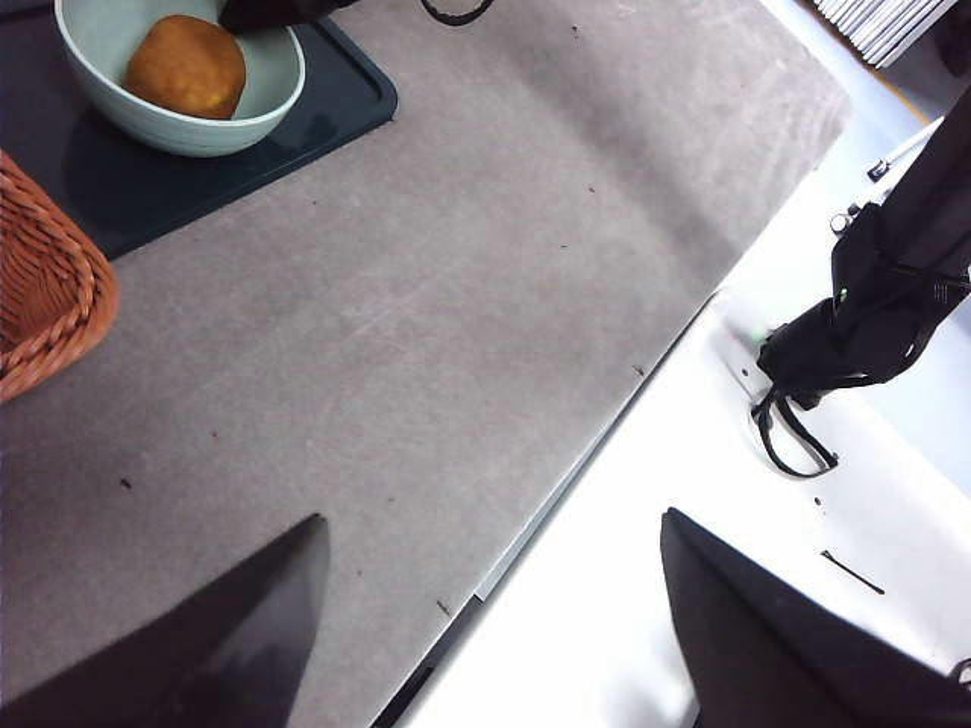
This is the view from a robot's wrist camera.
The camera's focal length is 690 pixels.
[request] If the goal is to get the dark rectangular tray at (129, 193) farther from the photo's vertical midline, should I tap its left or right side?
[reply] right
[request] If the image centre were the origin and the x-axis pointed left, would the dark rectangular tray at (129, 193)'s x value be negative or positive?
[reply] positive
